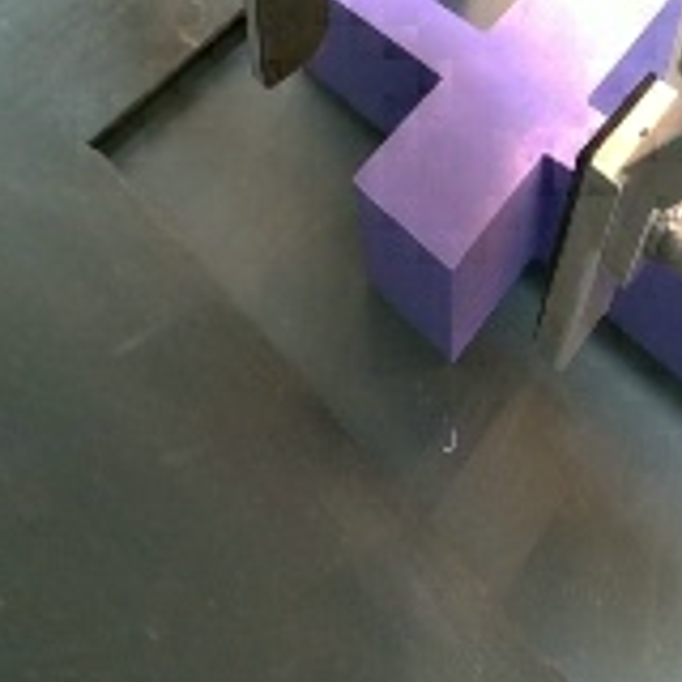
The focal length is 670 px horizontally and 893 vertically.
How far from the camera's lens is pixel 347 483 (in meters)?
0.135

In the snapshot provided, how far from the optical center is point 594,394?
6.14 inches

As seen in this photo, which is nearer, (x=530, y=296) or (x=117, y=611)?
(x=117, y=611)

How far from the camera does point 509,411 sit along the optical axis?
0.516ft

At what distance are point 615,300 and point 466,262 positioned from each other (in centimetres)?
4.2

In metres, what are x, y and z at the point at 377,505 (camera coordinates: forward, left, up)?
(0.135, -0.007, -0.025)

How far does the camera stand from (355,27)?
18.1cm

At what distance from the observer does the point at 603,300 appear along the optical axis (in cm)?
12.1

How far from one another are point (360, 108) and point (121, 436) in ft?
0.396

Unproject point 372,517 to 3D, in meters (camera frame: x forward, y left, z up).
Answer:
(0.131, -0.006, -0.026)

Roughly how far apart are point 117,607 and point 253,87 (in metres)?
0.155

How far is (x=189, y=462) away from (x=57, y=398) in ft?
0.073

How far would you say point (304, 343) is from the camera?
17.3 cm

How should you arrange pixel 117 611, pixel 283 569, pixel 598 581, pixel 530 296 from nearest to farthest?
pixel 117 611, pixel 283 569, pixel 598 581, pixel 530 296

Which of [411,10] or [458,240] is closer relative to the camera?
[458,240]

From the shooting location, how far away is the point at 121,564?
9.1 cm

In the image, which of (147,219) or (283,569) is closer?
(283,569)

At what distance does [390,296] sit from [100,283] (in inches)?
2.75

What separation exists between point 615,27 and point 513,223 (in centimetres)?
5.0

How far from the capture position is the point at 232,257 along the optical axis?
18.7cm

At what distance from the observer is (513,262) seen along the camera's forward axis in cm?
16.5

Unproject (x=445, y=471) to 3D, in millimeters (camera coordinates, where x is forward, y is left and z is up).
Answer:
(153, -24, -22)

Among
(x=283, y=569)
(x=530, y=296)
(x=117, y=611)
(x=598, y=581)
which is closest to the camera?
(x=117, y=611)
